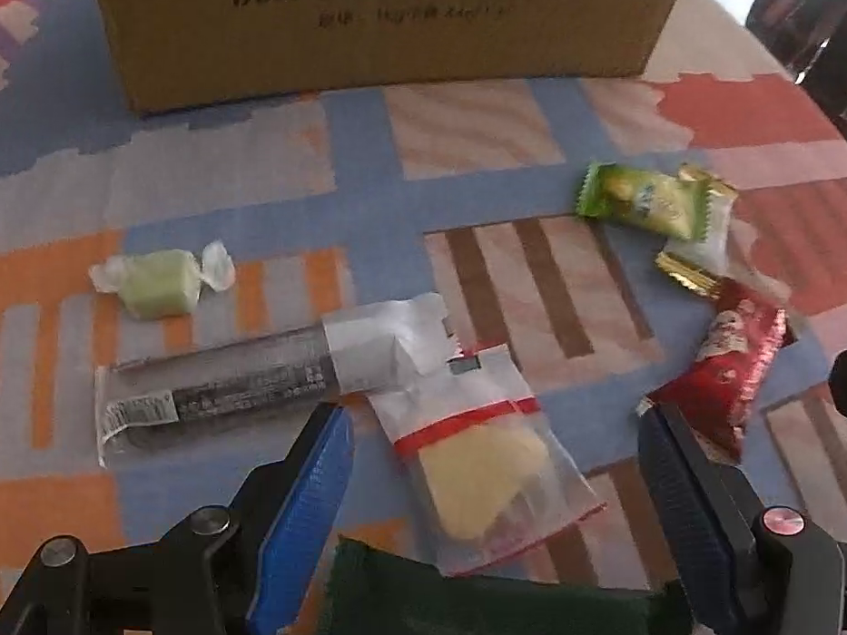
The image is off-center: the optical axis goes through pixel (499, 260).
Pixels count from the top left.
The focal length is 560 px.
Suppose the camera sits at the origin with axes x right, y down, z forward. Where, in m, is the green packet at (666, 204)?
(0.058, -0.023, 0.184)
